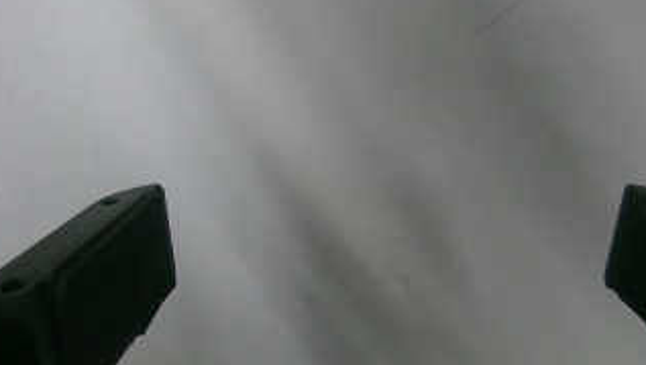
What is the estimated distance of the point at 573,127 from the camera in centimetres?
13.6

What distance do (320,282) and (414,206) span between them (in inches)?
1.52

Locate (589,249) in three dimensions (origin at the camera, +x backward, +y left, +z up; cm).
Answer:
(-13.8, -8.7, -2.2)

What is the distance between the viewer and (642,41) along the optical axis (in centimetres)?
13.4

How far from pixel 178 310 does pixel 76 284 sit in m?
0.084

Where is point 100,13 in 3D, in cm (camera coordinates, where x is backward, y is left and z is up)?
(-14.0, 6.8, 5.2)

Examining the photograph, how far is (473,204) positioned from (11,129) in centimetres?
14.6

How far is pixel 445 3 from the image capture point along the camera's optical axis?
0.136m

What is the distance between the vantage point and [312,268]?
14.2cm

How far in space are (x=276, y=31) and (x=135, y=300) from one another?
0.092 m

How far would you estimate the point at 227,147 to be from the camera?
14.1 centimetres

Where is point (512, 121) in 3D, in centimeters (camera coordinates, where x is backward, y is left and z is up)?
(-13.7, -6.0, 1.9)

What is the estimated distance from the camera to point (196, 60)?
140 mm

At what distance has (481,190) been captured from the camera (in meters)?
0.139

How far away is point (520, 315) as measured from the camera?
14.0 cm

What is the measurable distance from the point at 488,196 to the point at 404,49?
5.4 centimetres

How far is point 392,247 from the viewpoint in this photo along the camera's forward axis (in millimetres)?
141

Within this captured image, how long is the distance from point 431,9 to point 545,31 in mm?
37
